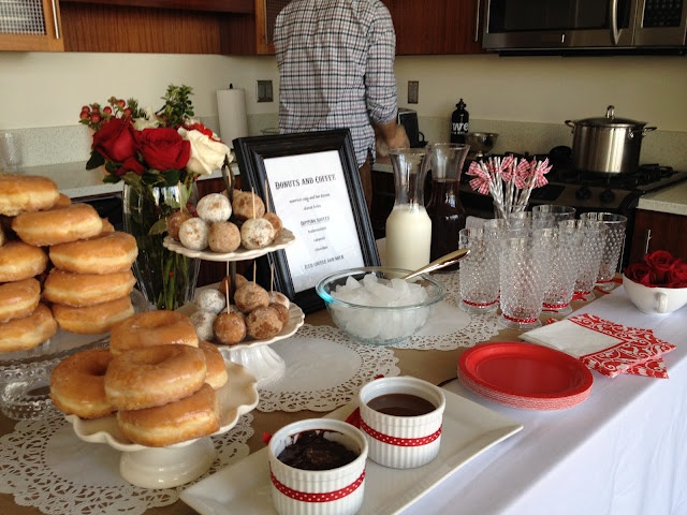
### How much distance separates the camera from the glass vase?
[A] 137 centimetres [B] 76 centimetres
[A] 137 centimetres

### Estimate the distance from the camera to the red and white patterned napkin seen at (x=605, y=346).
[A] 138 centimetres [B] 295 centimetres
[A] 138 centimetres

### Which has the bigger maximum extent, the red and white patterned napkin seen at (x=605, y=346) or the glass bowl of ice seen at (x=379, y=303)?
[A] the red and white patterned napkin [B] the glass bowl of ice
[A] the red and white patterned napkin

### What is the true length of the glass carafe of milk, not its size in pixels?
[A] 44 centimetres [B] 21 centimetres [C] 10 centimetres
[B] 21 centimetres

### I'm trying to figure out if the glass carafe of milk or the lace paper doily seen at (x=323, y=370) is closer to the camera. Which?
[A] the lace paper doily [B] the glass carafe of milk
[A] the lace paper doily

